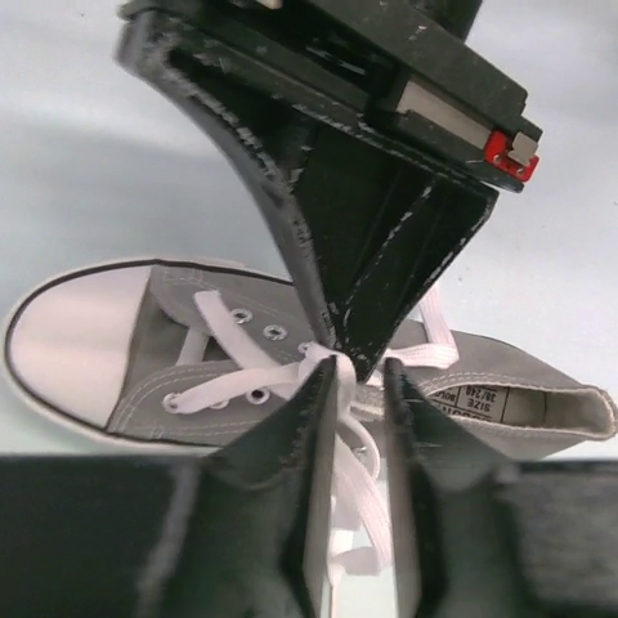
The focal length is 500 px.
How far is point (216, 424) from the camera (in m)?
0.20
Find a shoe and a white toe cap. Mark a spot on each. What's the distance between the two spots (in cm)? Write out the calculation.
Shoe: pixel (133, 350), depth ≈ 20.2 cm
White toe cap: pixel (67, 346), depth ≈ 19.9 cm
Difference in the image plane ≈ 2.5 cm
Depth difference = 20.2 − 19.9 = 0.3 cm
Distance = √(difference in the image plane² + depth difference²) = √(2.5² + 0.3²) = 2.5 cm
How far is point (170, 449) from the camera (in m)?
0.22
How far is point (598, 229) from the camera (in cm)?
31.2
